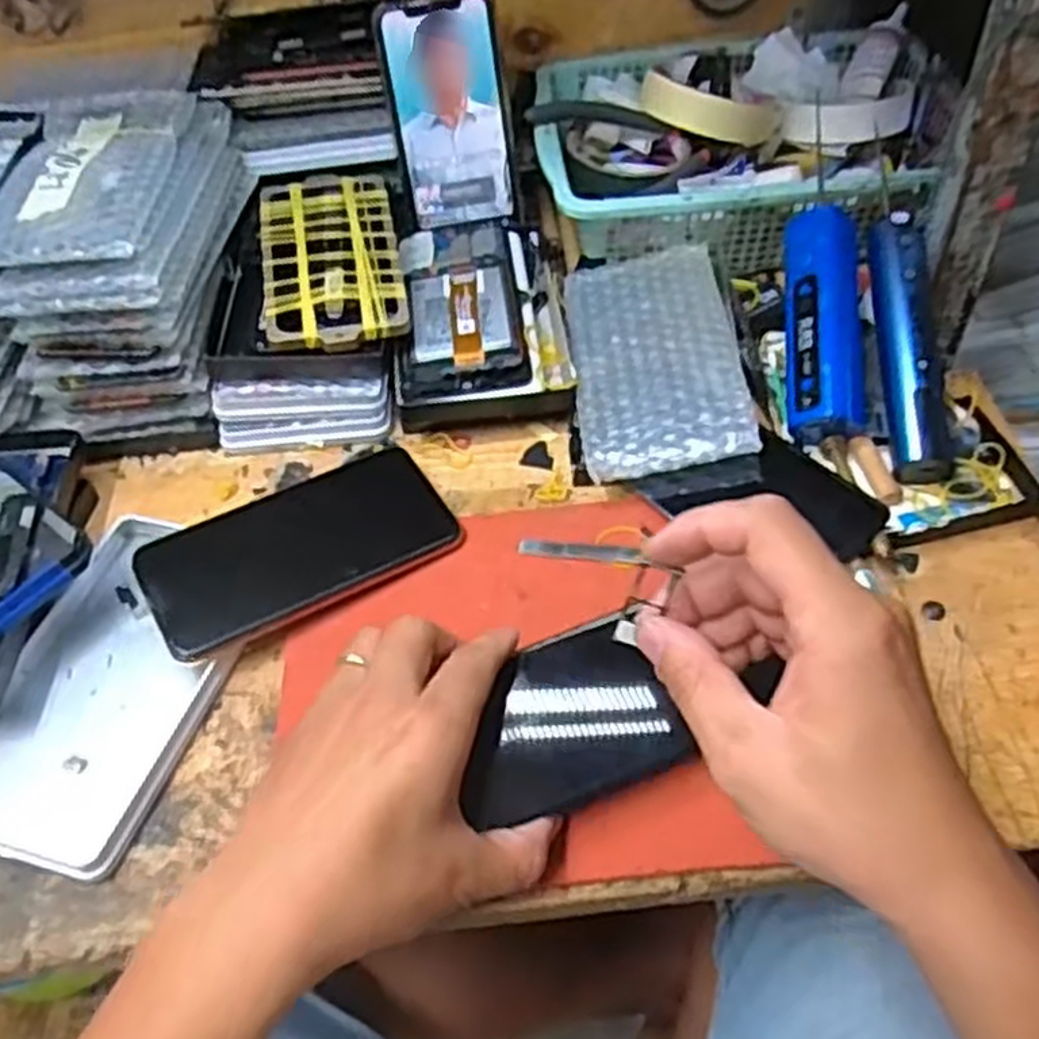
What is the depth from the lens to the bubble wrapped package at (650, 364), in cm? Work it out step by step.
Opposite edges: (633, 258), (680, 470)
True size across the line of sight ≈ 12.3 cm
Apparent size = √((680 − 633)² + (470 − 258)²) = 217 px
Focal length ≈ 960 px
Distance = focal length × true size ÷ apparent size = 960 × 12.3 ÷ 217 = 54.4 cm
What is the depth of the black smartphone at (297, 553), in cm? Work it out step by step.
Opposite edges: (151, 613), (439, 494)
True size across the line of sight ≈ 16.2 cm
Apparent size = √((439 − 151)² + (613 − 494)²) = 312 px
Distance = focal length × true size ÷ apparent size = 960 × 16.2 ÷ 312 = 49.8 cm
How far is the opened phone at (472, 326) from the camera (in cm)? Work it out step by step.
Opposite edges: (461, 226), (461, 398)
True size across the line of sight ≈ 10.4 cm
Apparent size = 398 − 226 = 172 px
Distance = focal length × true size ÷ apparent size = 960 × 10.4 ÷ 172 = 58.0 cm
